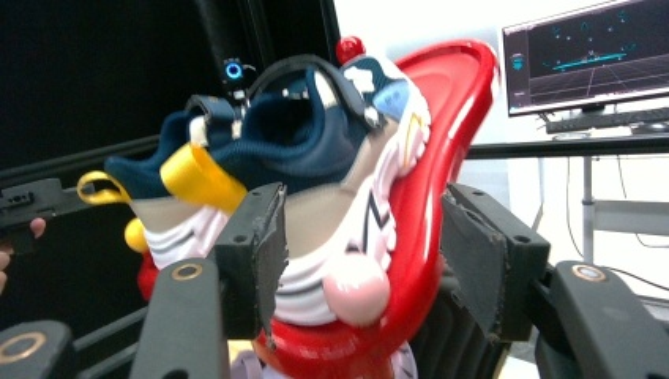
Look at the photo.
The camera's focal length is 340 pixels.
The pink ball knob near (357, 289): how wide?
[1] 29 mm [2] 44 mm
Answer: 1
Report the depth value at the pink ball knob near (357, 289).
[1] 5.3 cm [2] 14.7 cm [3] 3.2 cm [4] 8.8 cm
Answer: 2
